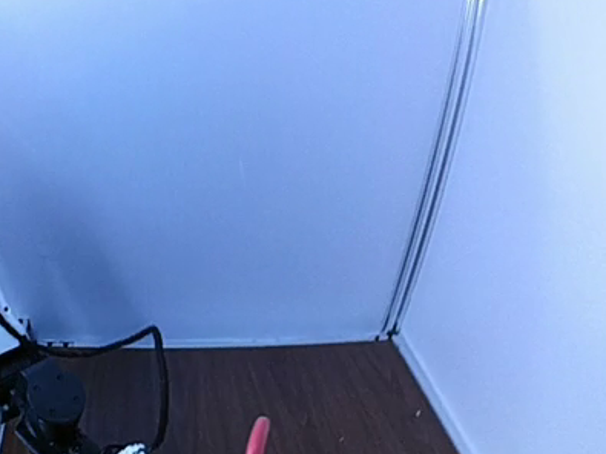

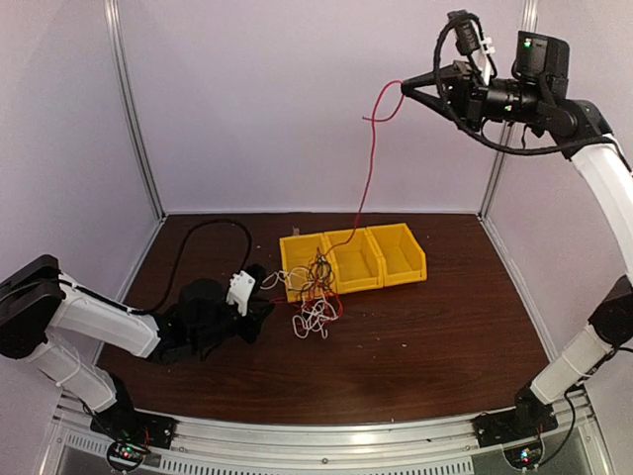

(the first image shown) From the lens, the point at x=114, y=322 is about 35.2 inches away.
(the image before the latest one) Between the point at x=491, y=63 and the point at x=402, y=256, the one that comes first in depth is the point at x=491, y=63.
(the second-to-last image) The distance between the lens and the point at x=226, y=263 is 35.4 inches.
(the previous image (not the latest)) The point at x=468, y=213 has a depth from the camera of 33.8 inches.
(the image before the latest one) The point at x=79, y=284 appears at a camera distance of 33.0 inches.
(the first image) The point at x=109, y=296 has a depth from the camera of 34.1 inches.
